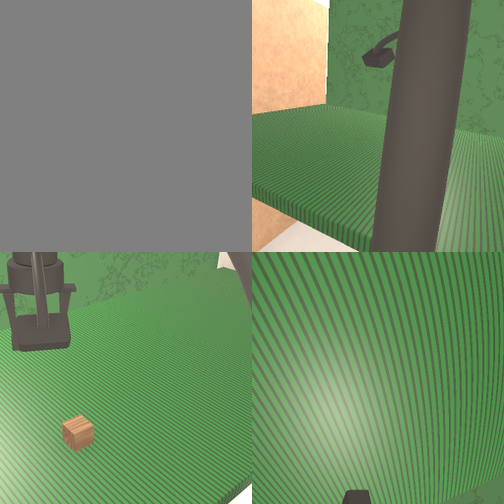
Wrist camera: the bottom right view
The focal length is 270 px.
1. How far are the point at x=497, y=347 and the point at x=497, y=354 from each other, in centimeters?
0.9 cm
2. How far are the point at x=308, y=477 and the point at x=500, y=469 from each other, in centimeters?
36.3 cm
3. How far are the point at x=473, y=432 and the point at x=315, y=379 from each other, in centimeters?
24.6 cm
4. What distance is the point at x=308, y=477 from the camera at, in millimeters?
324 mm
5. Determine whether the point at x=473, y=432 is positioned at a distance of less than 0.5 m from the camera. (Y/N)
Y
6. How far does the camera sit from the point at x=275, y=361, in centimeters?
22.9 cm
